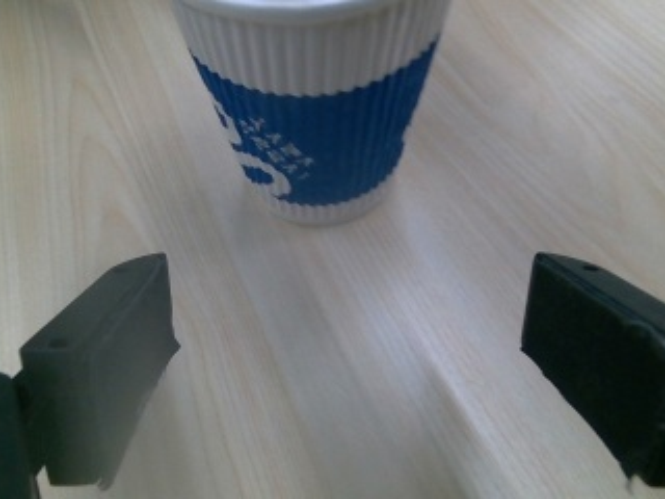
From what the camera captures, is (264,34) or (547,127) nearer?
(264,34)

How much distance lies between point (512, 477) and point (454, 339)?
40 mm

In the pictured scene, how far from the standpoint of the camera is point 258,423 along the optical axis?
0.429 feet

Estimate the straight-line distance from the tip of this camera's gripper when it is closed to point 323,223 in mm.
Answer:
51

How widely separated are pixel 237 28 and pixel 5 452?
0.270 ft

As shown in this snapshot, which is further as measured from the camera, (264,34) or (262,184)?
(262,184)

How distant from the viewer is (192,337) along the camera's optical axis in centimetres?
14.3

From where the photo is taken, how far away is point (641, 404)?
0.071 meters

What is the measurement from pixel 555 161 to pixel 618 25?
0.096m

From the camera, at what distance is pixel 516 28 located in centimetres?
21.9

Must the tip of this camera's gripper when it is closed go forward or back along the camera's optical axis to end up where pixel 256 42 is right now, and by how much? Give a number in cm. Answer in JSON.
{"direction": "back", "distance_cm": 2.0}

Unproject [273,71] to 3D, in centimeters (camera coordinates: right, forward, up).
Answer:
(-1.3, 9.8, 3.9)

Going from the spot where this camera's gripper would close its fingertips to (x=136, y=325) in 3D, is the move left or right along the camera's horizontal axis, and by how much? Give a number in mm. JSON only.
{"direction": "left", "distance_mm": 37}

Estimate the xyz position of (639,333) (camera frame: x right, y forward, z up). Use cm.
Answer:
(4.6, 7.1, -1.3)

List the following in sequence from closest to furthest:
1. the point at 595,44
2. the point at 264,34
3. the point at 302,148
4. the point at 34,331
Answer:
the point at 264,34, the point at 302,148, the point at 34,331, the point at 595,44

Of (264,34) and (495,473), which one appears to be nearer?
(264,34)

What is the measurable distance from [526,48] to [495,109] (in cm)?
4.4

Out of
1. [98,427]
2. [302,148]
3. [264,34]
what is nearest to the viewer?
[98,427]

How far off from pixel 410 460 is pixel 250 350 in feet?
0.185

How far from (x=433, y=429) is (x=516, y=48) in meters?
0.174

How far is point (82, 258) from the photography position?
157mm

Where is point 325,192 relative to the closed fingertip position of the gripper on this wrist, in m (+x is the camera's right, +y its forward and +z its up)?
(-0.005, 0.029, 0.024)

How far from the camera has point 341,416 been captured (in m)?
0.132

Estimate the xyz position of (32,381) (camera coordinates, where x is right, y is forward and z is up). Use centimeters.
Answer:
(-4.3, 6.1, -1.9)

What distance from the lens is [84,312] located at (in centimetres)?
7.1

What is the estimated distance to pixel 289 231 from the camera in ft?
0.534

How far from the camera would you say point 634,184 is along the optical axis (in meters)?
0.173
